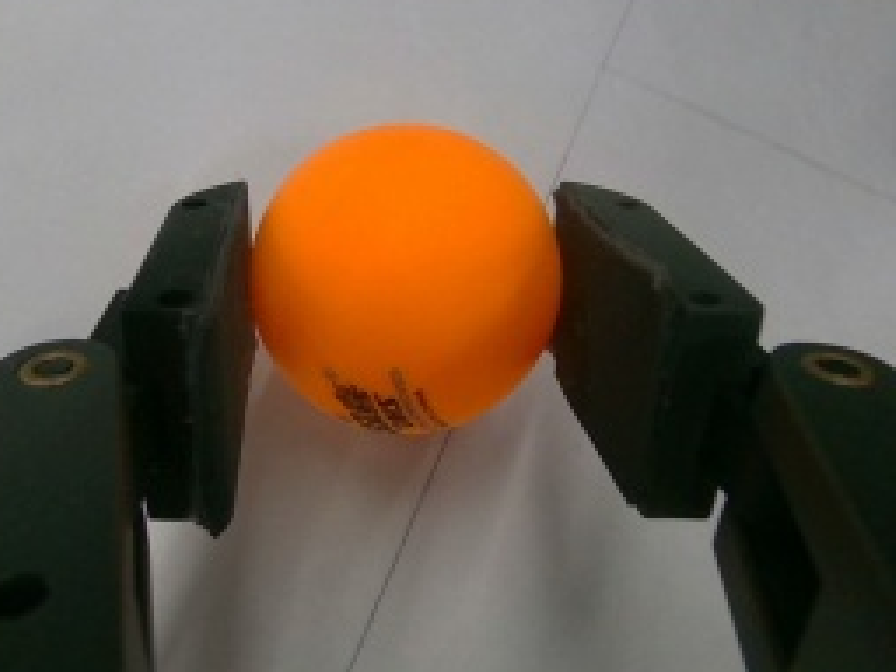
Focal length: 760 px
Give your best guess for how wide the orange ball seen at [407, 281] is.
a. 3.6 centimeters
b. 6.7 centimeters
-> a
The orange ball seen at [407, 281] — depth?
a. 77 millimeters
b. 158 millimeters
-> a
